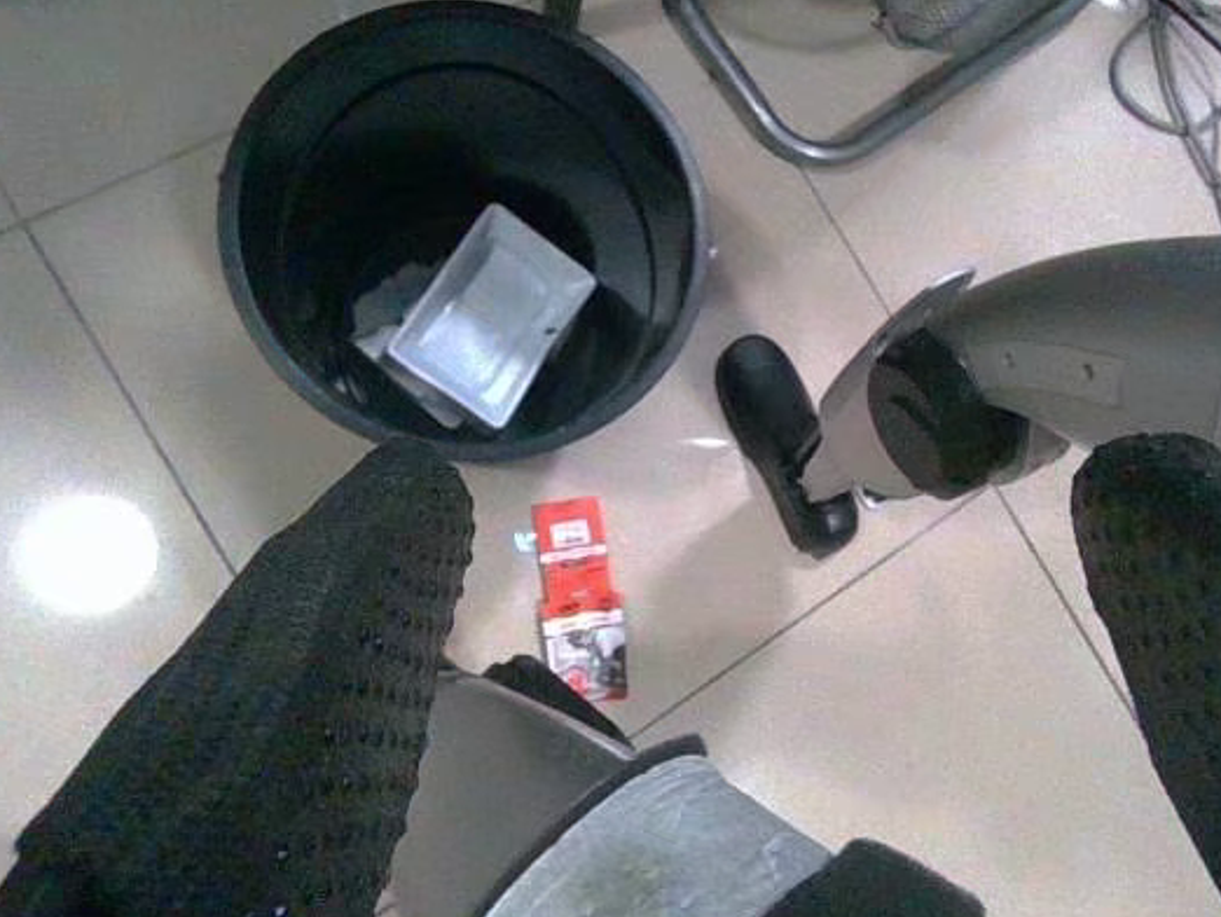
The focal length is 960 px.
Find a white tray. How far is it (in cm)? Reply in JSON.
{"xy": [487, 314], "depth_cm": 68.5}
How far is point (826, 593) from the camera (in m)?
0.748
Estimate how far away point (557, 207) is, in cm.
67.4
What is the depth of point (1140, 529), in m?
0.090
